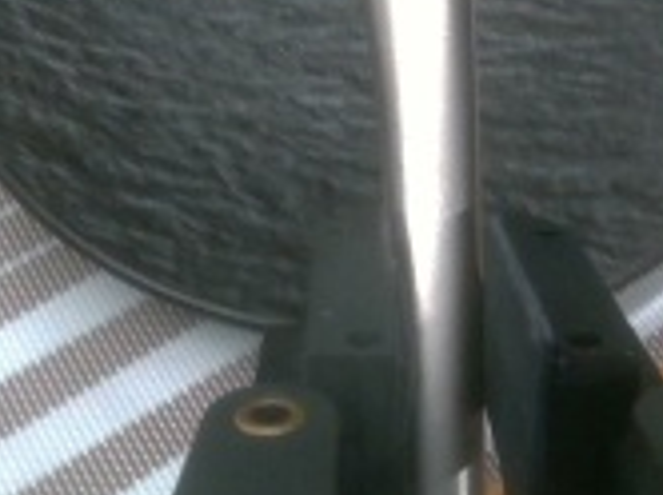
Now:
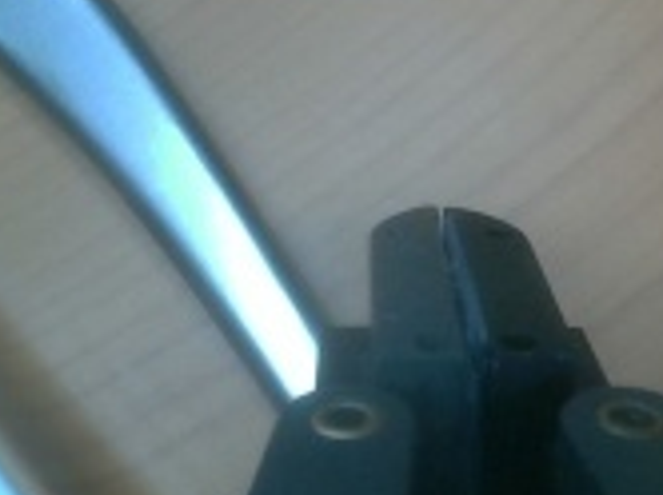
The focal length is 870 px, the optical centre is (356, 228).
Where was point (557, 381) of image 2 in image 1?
on the gripper
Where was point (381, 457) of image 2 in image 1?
on the gripper
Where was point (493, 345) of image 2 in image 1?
on the gripper
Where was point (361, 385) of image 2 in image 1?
on the gripper
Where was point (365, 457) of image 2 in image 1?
on the gripper
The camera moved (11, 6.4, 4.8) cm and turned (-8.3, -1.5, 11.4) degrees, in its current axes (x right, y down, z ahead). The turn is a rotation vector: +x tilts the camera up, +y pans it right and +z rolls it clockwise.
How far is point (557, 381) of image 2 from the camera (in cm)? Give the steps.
In image 1: it moves with the camera, so can't triangulate
Depth ~ 7.6 cm
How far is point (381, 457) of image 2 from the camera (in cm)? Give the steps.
In image 1: it moves with the camera, so can't triangulate
Depth ~ 6.5 cm
